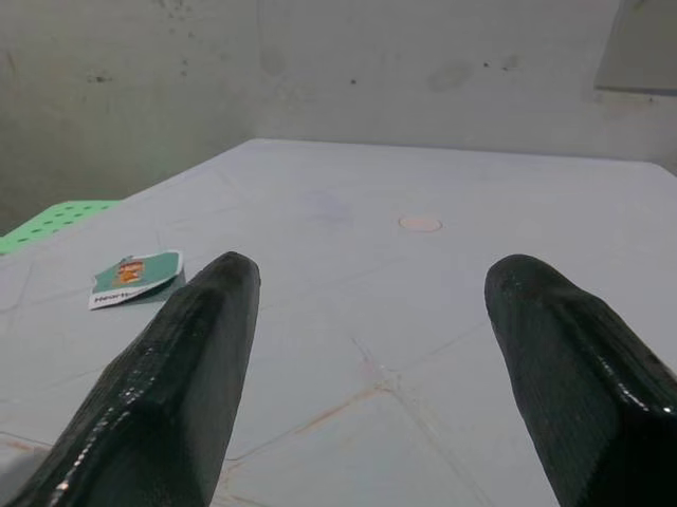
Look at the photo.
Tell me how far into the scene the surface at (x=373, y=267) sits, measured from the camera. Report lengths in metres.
Roughly 0.41 m
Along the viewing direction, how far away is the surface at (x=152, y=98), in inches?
Roughly 37 in
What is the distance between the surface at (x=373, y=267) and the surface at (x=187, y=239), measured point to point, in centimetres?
Roughly 21 cm
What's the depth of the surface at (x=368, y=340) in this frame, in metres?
Roughly 0.31 m
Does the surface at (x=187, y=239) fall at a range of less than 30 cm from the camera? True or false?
False
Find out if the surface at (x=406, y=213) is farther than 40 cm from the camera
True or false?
True
